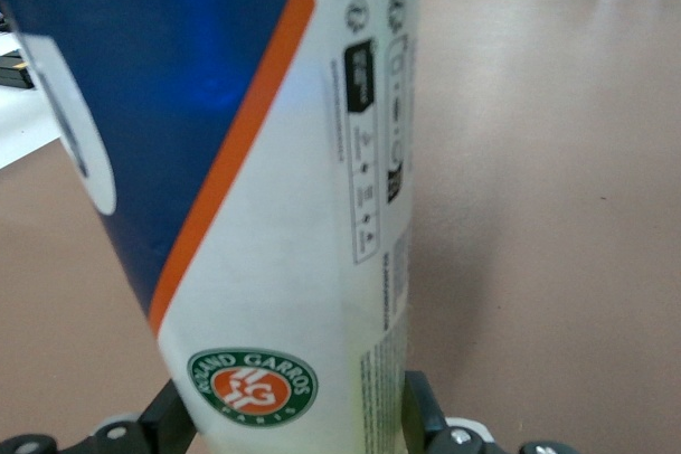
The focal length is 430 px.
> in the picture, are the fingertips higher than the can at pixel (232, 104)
no
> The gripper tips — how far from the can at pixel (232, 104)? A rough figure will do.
roughly 12 cm
